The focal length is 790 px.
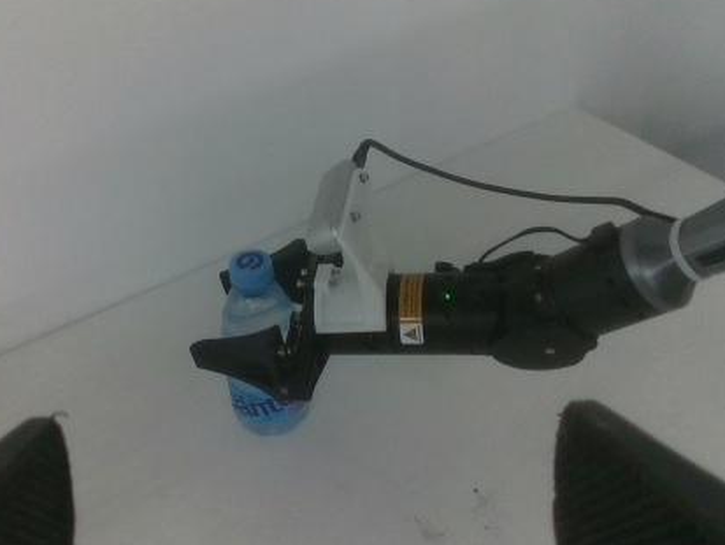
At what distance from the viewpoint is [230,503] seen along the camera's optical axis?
0.589 m

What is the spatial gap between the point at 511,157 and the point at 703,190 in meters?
0.189

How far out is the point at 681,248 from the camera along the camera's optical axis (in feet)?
1.421

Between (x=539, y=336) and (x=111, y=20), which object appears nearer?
(x=539, y=336)

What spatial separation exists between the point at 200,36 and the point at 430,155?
0.341 m

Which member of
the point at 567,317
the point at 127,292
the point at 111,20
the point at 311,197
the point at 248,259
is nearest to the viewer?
the point at 567,317

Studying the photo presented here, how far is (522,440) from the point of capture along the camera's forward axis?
0.622 metres

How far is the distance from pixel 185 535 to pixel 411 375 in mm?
225

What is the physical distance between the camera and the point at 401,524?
573mm

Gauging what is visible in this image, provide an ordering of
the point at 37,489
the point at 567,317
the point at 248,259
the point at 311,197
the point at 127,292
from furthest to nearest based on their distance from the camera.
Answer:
the point at 311,197 > the point at 127,292 > the point at 248,259 > the point at 567,317 > the point at 37,489

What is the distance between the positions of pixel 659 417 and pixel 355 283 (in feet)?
0.927

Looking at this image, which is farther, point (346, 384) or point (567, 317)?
point (346, 384)

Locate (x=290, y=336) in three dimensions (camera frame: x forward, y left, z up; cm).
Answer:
(53.2, 4.8, -4.3)

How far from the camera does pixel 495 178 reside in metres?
0.864

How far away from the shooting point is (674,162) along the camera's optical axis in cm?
86.6

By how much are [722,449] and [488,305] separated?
244mm

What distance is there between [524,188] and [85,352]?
47.1cm

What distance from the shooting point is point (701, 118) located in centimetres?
107.1

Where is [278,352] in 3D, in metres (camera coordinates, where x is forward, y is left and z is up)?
(0.525, 0.056, -0.053)

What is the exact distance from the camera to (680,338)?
27.16 inches

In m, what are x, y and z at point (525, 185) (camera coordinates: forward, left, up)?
(0.851, -0.169, 0.091)

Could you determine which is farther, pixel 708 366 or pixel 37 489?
pixel 708 366

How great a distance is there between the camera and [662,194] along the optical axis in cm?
82.8
